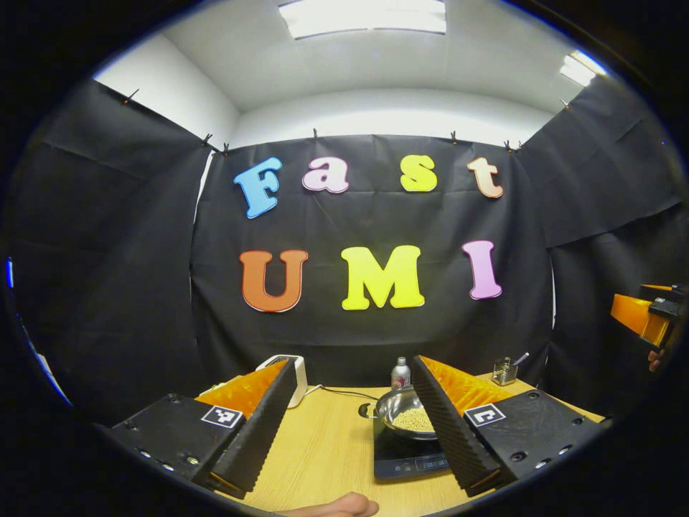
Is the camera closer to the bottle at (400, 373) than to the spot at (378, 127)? Yes
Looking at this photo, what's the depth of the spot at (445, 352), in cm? Somewhere near 83.4 cm.
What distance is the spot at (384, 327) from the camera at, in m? 0.905 m from the camera.
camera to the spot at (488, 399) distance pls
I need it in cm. About 6.7 cm from the camera.
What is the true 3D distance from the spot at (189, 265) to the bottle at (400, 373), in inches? 39.5 in
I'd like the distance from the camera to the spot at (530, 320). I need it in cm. I'd say 75.0 cm.
